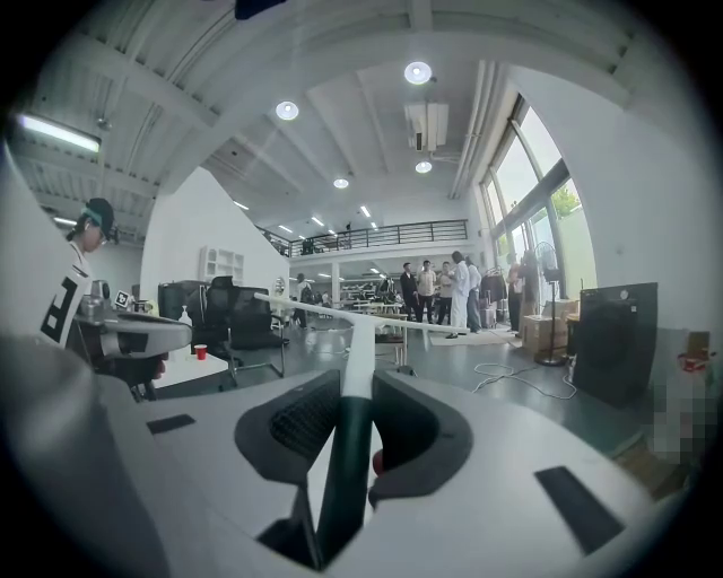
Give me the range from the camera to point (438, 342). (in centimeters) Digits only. 274.8
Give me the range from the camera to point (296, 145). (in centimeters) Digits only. 452.6
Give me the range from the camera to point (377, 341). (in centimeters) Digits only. 159.6
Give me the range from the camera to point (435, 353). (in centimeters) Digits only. 224.2
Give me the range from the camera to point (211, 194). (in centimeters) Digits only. 283.6
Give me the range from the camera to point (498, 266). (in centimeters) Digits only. 383.0
